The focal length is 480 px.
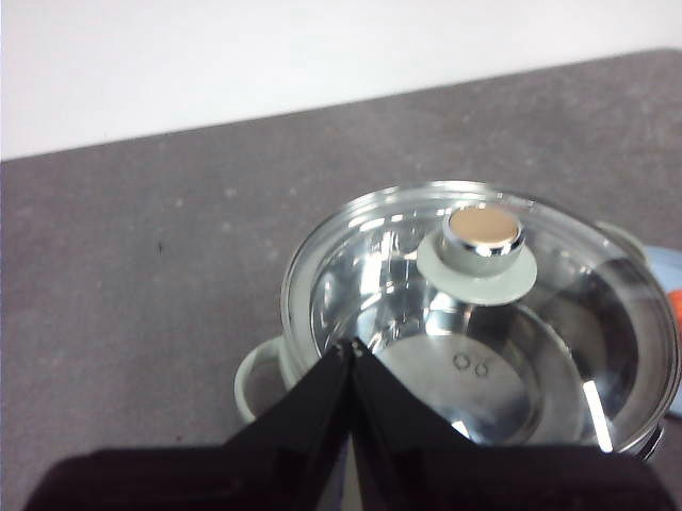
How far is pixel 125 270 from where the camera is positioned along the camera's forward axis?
536 millimetres

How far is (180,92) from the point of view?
0.742 metres

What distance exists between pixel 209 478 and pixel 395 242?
0.345 meters

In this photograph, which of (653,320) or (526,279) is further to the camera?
(653,320)

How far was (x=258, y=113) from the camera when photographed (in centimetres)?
80.8

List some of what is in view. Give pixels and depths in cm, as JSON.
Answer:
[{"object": "blue plate", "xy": [666, 267], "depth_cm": 50.5}, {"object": "lidded steamer", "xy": [320, 309], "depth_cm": 34.1}]

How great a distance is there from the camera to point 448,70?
882mm

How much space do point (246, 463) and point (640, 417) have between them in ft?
0.913

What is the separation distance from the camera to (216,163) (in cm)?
70.0

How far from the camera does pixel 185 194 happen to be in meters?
0.643

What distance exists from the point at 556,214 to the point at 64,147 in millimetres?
705

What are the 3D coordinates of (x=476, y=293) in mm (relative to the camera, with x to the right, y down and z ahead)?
(71, 21, 268)

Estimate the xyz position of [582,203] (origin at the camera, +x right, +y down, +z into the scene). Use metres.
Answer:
(0.291, -0.066, 0.607)

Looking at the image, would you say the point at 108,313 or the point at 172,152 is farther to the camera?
the point at 172,152

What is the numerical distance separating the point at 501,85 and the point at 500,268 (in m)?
0.723

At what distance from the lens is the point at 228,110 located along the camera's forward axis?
0.787 m

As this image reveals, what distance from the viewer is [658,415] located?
0.254 m

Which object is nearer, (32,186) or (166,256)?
(166,256)
